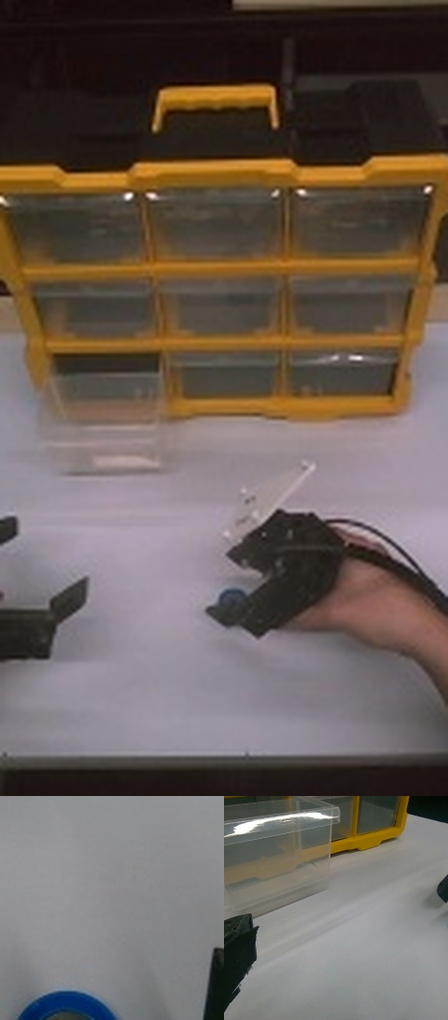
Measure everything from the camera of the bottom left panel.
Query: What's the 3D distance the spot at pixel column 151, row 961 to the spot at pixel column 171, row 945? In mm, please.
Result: ~8 mm
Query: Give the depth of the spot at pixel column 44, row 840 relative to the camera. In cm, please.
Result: ~15.2 cm
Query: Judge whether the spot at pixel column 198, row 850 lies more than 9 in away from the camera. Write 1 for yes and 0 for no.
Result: 0
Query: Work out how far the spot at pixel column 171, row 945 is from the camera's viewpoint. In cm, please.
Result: ~13.8 cm
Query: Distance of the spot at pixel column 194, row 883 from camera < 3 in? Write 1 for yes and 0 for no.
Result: 0
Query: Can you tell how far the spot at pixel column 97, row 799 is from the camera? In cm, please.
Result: ~16.2 cm
